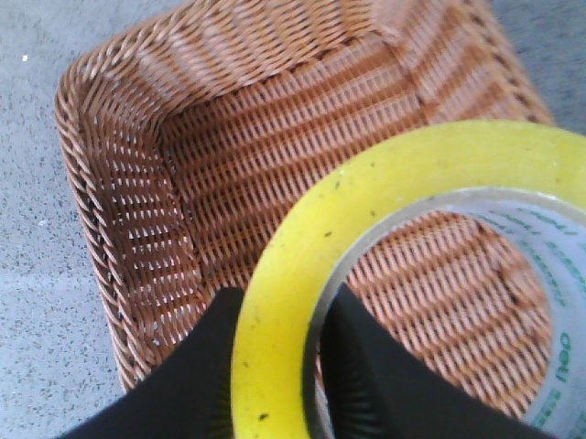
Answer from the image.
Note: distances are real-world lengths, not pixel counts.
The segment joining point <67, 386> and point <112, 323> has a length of 0.104 m.
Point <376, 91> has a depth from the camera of 0.291 m.
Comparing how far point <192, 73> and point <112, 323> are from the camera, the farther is point <192, 73>.
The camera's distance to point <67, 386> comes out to 0.303 m.
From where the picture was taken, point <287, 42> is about 0.290 m away.
